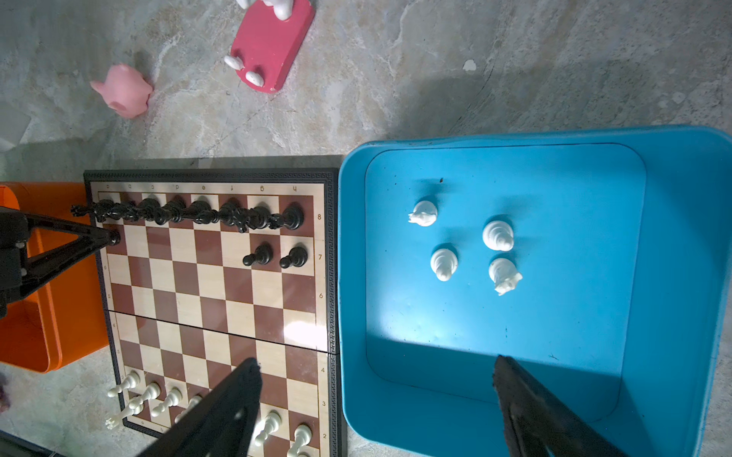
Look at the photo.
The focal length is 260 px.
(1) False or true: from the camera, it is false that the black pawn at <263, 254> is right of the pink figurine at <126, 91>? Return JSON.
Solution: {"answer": "false"}
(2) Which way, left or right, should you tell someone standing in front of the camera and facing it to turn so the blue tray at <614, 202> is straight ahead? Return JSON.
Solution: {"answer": "left"}
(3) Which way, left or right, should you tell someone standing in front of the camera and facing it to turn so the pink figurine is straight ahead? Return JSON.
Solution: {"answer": "right"}
